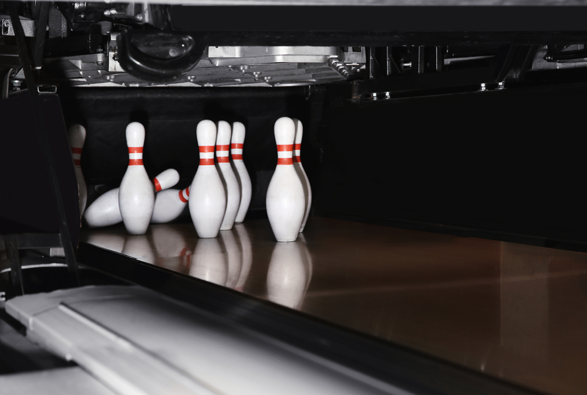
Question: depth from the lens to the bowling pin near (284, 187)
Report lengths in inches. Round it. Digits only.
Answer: 107

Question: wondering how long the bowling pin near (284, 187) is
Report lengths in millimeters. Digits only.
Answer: 380

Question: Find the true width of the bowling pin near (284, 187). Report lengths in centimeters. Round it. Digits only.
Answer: 11

